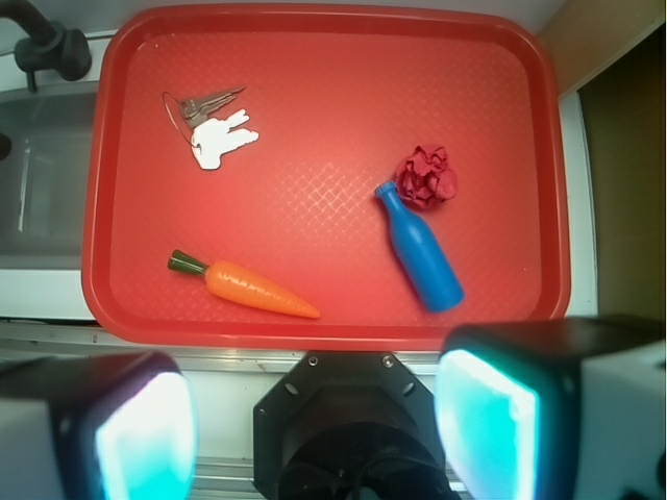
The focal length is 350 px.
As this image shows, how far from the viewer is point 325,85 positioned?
30.6cm

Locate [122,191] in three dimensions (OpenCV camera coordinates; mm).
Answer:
(-170, -56, 294)

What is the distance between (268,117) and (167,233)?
5.31 inches

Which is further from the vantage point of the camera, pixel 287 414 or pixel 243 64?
pixel 243 64

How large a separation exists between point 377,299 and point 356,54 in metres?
0.223

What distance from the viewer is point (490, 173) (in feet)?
0.991

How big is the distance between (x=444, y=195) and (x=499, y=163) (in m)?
0.083

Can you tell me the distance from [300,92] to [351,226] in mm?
130

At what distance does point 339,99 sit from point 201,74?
0.127 meters

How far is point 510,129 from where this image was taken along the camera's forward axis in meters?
0.307

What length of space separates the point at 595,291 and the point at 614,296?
1.6 cm

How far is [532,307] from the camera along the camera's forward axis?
0.956ft

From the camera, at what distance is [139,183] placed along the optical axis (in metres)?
0.295

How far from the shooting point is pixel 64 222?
0.297m

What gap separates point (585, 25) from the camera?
255mm

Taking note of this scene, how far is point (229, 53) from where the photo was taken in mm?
307

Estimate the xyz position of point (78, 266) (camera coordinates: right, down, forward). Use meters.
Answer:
(-0.211, 0.010, 0.294)

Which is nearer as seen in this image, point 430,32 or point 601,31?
point 601,31

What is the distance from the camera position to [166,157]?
0.297 meters

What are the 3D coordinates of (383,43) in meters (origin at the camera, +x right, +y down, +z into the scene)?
(0.062, -0.197, 0.311)
